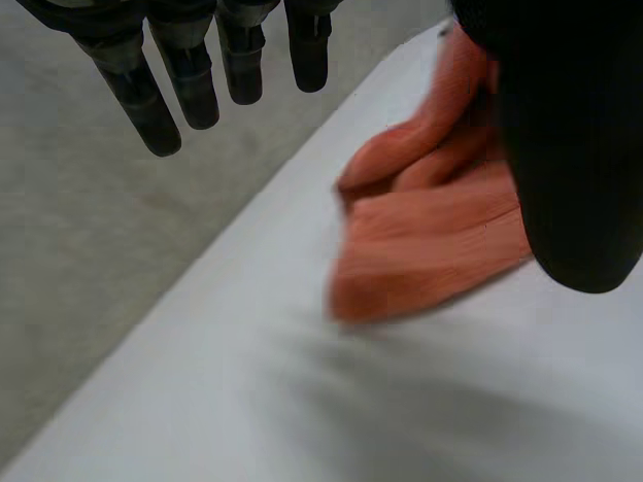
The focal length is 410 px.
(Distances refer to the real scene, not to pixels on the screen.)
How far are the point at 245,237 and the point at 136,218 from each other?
166mm

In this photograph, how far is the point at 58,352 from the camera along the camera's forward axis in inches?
20.94

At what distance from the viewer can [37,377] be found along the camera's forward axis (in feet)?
1.700

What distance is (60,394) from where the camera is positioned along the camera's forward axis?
0.533m

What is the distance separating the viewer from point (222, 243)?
630 mm

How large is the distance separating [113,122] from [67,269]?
0.708ft

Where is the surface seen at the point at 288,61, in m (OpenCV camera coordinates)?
(-0.062, -0.333, 0.750)

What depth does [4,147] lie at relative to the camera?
0.500 metres

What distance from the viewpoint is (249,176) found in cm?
70.2

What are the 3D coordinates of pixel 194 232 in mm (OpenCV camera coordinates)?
(-202, -14, 644)

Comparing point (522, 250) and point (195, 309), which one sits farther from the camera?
point (195, 309)

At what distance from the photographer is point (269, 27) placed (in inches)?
28.79

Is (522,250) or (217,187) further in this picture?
(217,187)

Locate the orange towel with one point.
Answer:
[435, 232]

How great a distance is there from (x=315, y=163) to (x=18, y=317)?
452mm

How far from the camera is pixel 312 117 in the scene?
2.564 ft

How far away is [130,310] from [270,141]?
0.364 meters
